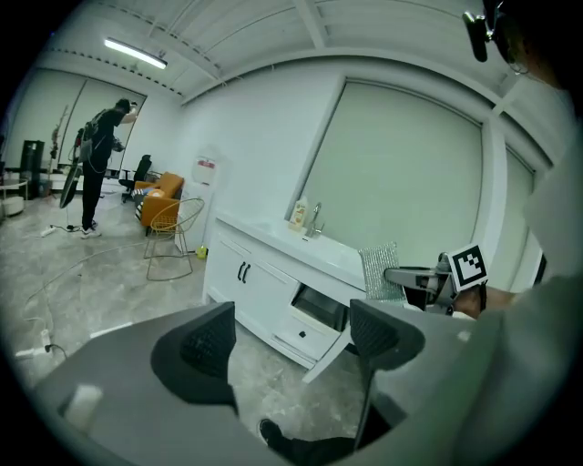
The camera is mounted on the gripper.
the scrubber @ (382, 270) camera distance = 0.264 metres.
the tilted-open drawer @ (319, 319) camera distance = 0.637 metres.
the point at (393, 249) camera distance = 0.259 metres.
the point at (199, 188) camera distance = 1.358 metres.
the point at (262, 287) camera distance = 0.679 metres.
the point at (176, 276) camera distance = 1.033 metres.
